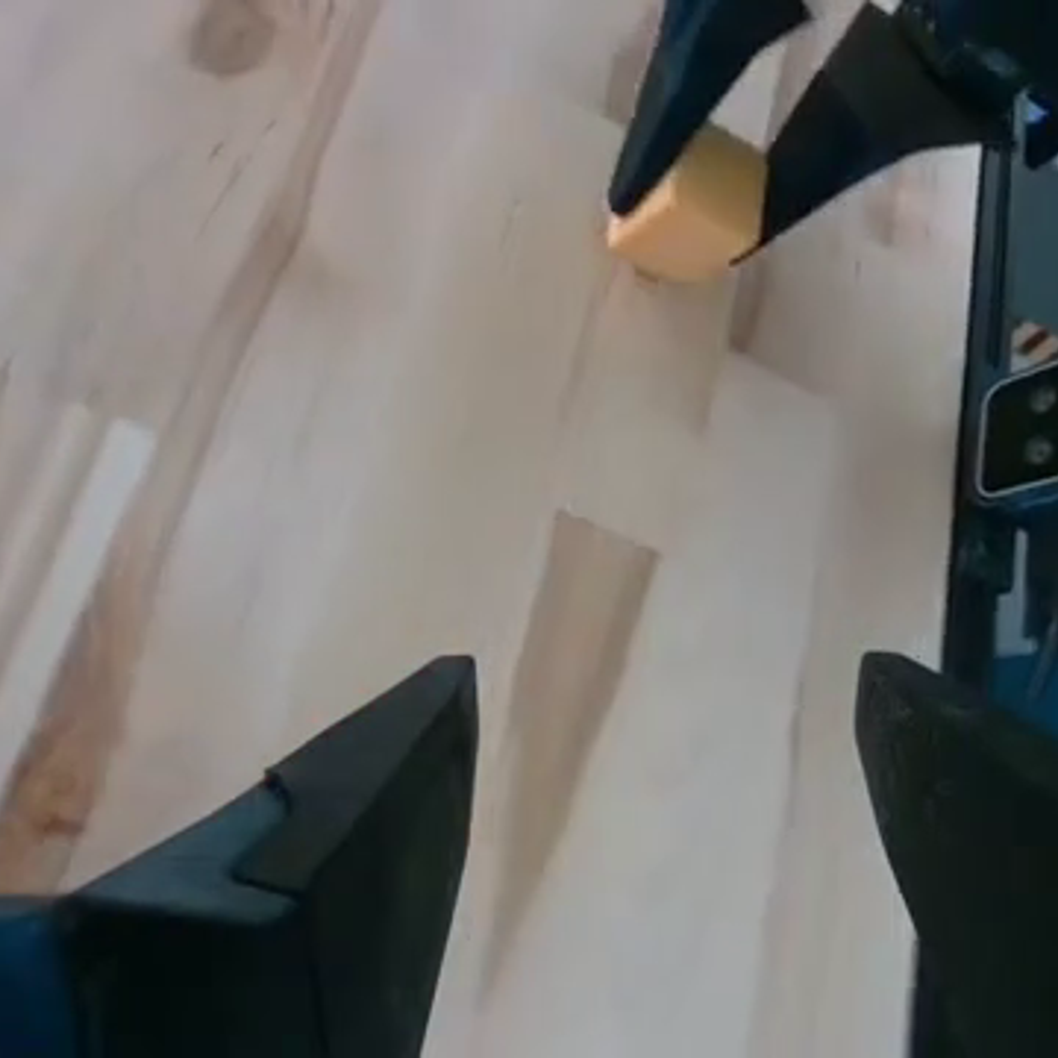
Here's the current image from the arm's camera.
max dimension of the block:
46 millimeters
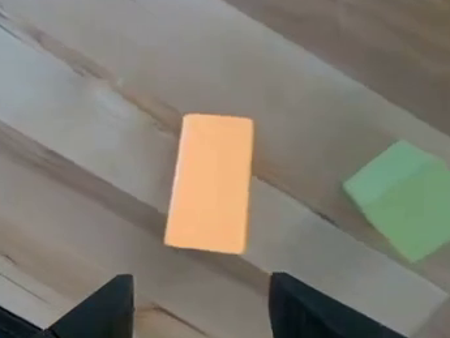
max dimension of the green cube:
43 millimeters
